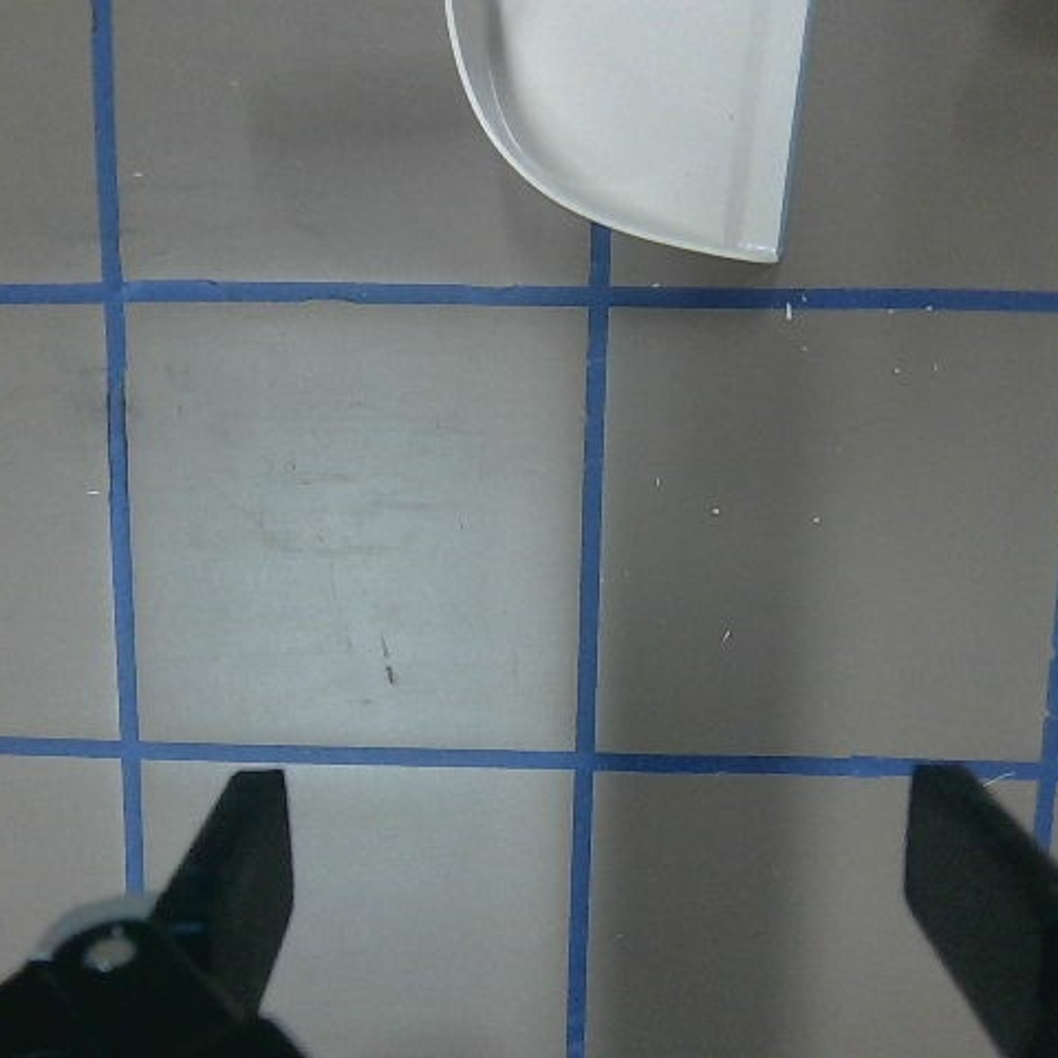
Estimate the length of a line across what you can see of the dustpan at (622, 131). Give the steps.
Actual size ~ 14.5 cm
Edges: (486, 131), (792, 131)
Size in the image = 792 - 486 = 306 px
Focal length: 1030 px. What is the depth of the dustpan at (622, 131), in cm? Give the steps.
Depth = focal length * actual size / size in the image = 1030 * 14.5 / 306 = 48.8 cm
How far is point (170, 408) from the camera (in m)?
0.52
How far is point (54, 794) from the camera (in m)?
0.55
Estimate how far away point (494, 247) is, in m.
0.50
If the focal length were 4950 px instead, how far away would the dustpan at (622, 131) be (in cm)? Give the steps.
Depth = focal length * actual size / size in the image = 4950 * 14.5 / 306 = 234.6 cm
